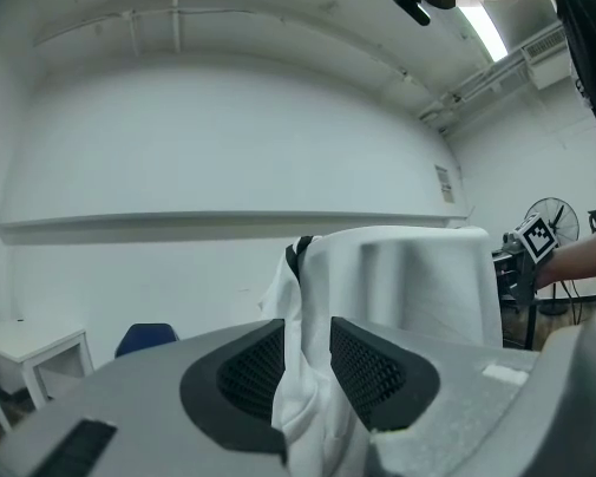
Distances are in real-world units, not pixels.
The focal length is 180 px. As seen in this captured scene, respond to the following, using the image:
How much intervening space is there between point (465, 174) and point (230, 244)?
3669 mm

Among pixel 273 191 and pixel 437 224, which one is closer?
pixel 273 191

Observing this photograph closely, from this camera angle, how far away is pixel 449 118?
78.17 inches

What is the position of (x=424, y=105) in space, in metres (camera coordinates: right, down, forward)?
(1.820, -1.927, 1.831)

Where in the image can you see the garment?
(405, 280)

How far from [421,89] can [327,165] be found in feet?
6.203

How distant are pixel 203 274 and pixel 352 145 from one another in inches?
64.18

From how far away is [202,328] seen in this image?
1055 millimetres

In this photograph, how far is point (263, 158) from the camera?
1.194 metres

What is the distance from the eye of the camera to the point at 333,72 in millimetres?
1529

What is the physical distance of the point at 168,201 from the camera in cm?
96.2

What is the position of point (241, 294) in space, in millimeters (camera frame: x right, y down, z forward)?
(-385, 382, 1170)

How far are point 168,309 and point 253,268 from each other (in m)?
0.632

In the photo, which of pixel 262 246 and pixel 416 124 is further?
pixel 416 124

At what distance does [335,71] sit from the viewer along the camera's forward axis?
151.3 centimetres

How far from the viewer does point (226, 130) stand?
3.667 feet

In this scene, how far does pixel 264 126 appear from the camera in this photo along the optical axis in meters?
1.222

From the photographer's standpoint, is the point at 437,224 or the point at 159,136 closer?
the point at 159,136
